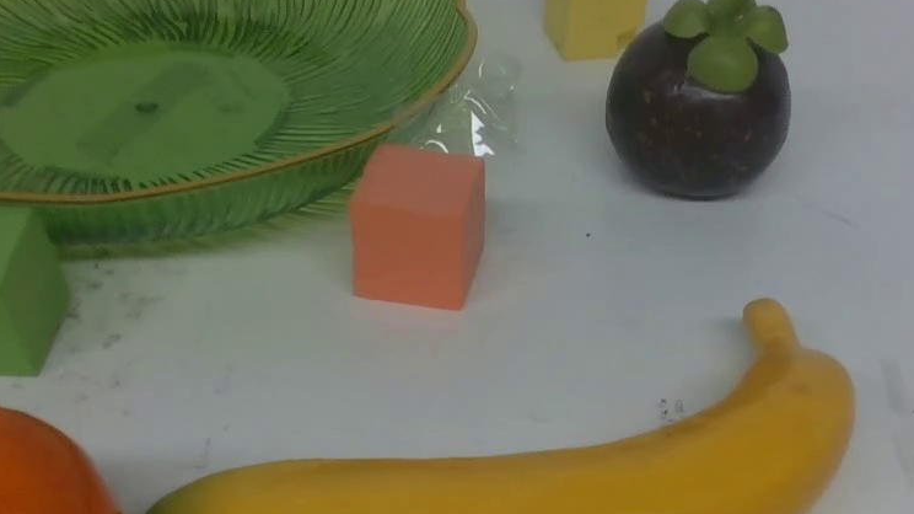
Query: Does the mangosteen have a width smaller than 9 cm?
Result: yes
Query: In which horizontal direction must the mangosteen be translated to be centred in the frame?
Result: left
